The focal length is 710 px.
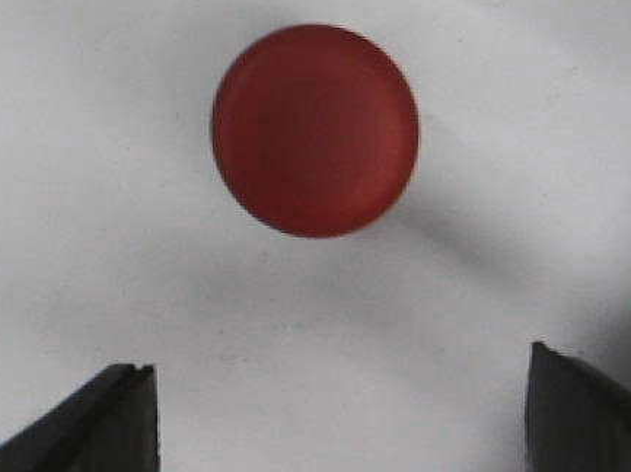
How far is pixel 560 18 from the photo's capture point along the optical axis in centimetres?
19.9

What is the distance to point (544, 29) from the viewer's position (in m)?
0.200

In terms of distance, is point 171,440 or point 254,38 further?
point 171,440

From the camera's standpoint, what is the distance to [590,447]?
0.321ft

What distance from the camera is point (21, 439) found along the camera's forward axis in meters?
0.090

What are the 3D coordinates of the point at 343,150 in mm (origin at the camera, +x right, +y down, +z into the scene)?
(5, -16, 131)

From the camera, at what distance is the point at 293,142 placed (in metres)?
0.130

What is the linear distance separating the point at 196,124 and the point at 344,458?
113 millimetres

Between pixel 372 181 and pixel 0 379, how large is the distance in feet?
0.478

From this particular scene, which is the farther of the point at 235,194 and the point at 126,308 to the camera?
the point at 126,308

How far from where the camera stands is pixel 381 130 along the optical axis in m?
0.131

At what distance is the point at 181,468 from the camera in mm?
226

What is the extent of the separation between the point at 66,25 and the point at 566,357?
15.6 cm

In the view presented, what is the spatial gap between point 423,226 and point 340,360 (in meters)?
0.049

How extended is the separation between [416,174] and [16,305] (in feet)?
0.404

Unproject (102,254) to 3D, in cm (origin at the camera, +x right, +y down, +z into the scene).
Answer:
(-6.2, 0.5, 21.1)

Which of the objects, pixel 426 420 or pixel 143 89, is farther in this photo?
pixel 426 420

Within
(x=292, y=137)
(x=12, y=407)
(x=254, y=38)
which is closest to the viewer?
(x=292, y=137)

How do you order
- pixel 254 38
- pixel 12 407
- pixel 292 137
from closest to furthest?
pixel 292 137
pixel 254 38
pixel 12 407

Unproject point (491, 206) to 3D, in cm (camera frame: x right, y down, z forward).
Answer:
(5.2, -0.9, 21.0)

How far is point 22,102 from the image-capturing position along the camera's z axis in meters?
0.201

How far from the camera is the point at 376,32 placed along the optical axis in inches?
7.85
